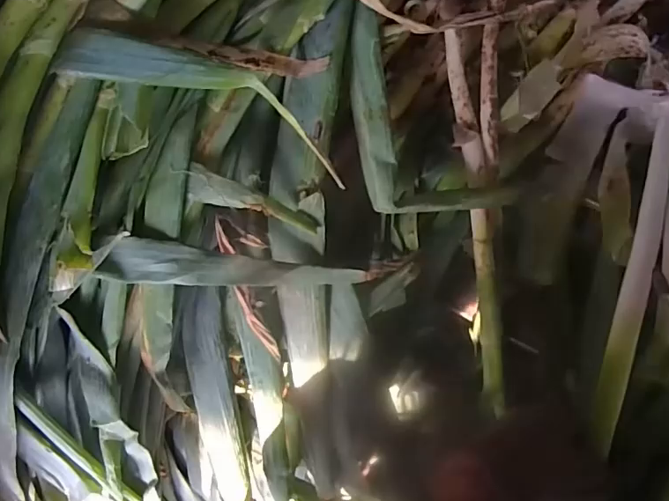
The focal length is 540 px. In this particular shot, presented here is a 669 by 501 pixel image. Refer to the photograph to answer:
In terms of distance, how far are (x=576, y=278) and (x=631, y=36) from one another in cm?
29.5

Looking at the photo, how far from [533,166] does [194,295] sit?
14.39 inches

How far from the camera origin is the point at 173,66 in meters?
0.345

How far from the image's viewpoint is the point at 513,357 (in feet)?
1.658

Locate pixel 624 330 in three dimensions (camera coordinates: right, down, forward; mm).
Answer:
(226, 59, 377)

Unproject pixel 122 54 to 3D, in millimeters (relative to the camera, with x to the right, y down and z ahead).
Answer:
(-152, -137, 335)

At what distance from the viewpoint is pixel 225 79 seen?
1.173ft

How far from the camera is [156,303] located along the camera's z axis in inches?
15.55

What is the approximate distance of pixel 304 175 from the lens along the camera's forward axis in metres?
0.440

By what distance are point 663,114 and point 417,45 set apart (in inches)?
10.72

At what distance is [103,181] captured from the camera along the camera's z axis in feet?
1.241

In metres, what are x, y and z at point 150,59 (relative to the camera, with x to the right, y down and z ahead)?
(-0.132, -0.132, 0.339)

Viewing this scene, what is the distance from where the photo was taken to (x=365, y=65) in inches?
18.55

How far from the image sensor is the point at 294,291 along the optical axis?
0.449 m

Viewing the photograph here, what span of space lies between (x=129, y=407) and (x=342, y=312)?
20.2 centimetres

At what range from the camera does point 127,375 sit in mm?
400

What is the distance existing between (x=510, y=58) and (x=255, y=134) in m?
0.294
